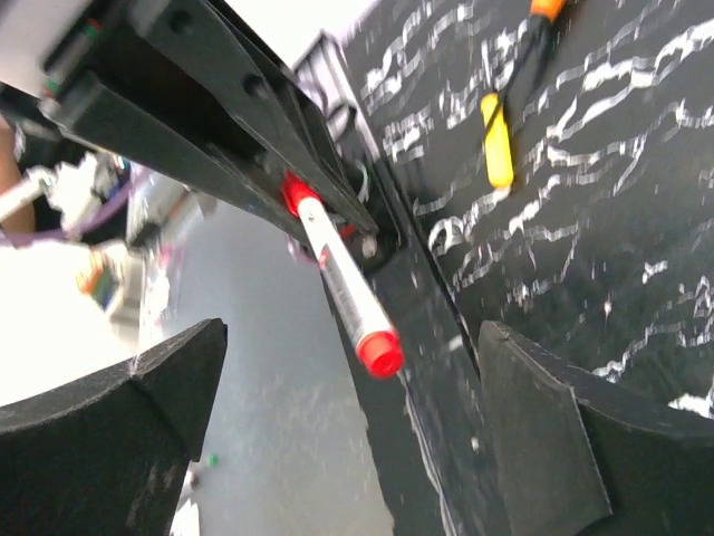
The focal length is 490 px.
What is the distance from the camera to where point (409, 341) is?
0.416 meters

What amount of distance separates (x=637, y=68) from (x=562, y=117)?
0.191 ft

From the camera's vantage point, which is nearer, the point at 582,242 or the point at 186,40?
the point at 186,40

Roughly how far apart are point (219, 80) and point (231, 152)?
0.036 metres

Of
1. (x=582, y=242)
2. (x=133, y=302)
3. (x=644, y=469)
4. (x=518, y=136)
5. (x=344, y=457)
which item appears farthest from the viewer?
(x=133, y=302)

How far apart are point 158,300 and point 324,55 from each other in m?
0.509

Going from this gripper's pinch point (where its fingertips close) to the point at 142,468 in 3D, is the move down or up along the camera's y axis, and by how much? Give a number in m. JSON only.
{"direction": "down", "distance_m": 0.021}

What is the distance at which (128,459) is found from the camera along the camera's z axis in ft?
0.303

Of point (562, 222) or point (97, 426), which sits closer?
point (97, 426)

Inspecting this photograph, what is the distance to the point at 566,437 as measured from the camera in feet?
0.283

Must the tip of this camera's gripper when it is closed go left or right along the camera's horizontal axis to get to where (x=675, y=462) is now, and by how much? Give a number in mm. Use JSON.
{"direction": "right", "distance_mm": 40}

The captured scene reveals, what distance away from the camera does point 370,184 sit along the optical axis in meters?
0.514

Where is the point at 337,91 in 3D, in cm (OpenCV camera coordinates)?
(-2.5, -23.1, 63.5)

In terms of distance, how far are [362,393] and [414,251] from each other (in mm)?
138

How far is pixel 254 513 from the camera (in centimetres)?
50.0

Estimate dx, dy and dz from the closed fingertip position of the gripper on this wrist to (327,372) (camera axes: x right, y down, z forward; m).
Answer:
(-0.027, 0.085, 0.332)

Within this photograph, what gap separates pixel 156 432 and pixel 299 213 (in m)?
0.110

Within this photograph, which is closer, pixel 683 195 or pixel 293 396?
pixel 683 195

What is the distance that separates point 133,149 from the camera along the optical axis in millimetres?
181

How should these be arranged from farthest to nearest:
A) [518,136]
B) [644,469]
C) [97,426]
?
[518,136], [97,426], [644,469]

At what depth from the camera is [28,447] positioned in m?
0.066

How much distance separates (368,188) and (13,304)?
2.397m

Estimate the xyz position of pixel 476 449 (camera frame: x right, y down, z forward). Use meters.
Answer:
(0.086, 0.130, 0.340)

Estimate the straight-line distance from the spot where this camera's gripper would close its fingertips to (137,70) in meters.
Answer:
0.124

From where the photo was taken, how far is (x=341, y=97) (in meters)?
0.624

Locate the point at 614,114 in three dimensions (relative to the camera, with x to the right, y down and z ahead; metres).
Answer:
(0.184, -0.110, 0.339)

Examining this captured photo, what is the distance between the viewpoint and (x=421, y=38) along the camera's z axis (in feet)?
1.756
